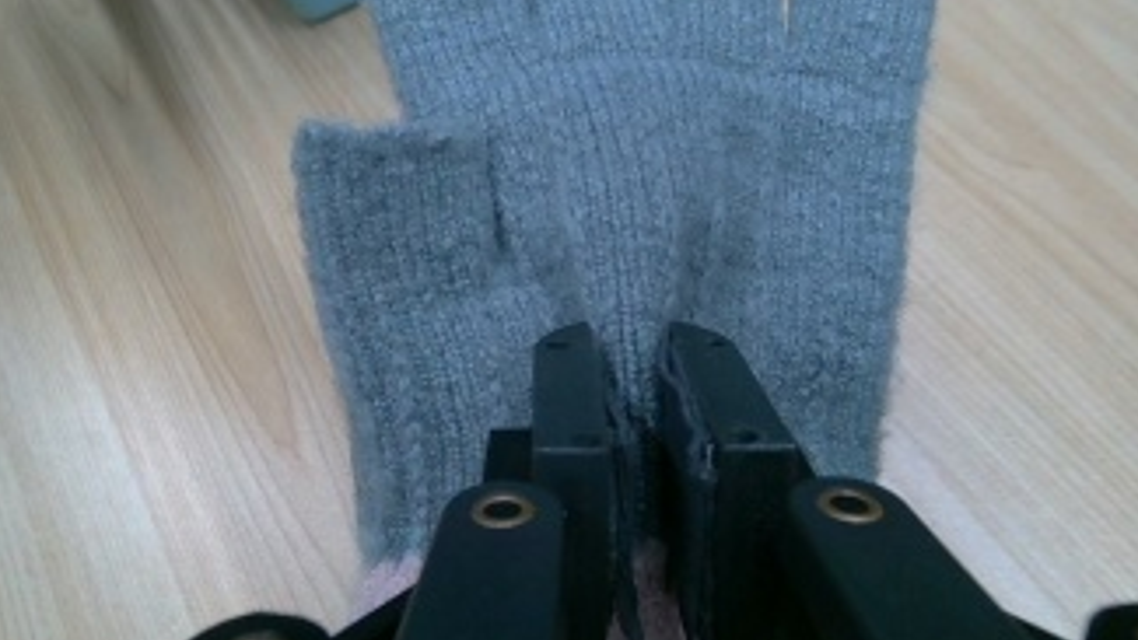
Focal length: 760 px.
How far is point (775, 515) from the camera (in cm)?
7.3
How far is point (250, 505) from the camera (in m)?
0.195
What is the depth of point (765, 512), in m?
0.074
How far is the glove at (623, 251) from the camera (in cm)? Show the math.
Actual size ≈ 9.0 cm
Opposite edges: (313, 280), (902, 225)
Size in pixels = √((902 − 313)² + (280 − 225)²) = 592 px
Depth = focal length × actual size ÷ size in pixels = 760 × 9.0 ÷ 592 = 11.6 cm
